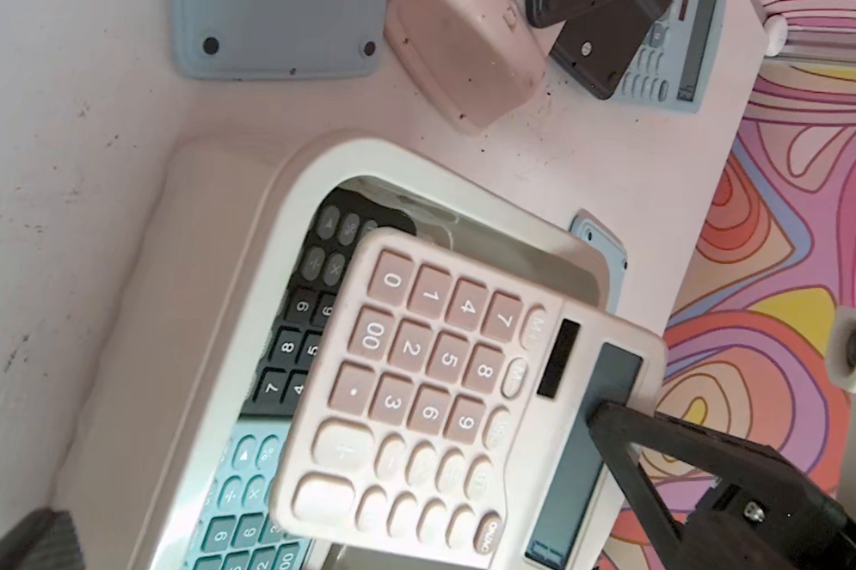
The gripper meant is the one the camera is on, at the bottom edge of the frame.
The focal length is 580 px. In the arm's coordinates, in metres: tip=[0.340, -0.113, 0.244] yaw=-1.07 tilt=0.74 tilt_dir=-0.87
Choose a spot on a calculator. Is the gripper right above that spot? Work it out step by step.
Calculator: pixel (429, 409)
Spot straight below the gripper: (68, 210)
Gap right in the picture ≈ 0.088 m
Gap up in the picture ≈ -0.065 m
Picture right, in the arm's axes = (cos(yaw), sin(yaw)) = (cos(-1.07), sin(-1.07)) = (0.480, -0.877)
Picture up, in the arm's axes = (-sin(yaw), cos(yaw)) = (0.877, 0.480)
Move = gap right × picture right + gap up × picture up = 0.088 × (0.480, -0.877) + (-0.065) × (0.877, 0.480) = (-0.015, -0.108) m
Target = tip + move = (0.340, -0.113) + (-0.015, -0.108) = (0.325, -0.221) m
Length of the move = √((-0.015)² + (-0.108)²) = 0.109 m
Lined up (within 0.02 m)? 0.109 ≥ 0.02, so no
